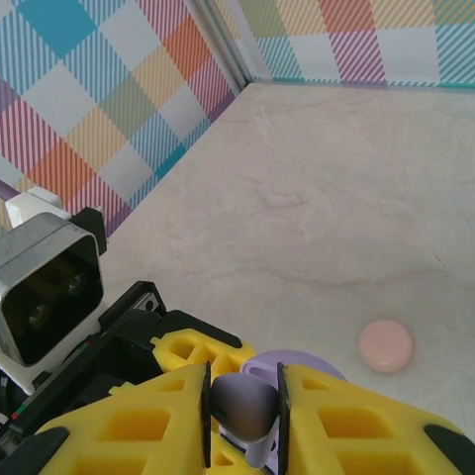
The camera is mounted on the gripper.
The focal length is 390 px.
the pink round disc span across: 49 mm
point-to-point distance the beige tabletop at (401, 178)–the pink round disc at (385, 345): 230 mm
the beige tabletop distance from lens: 490 mm
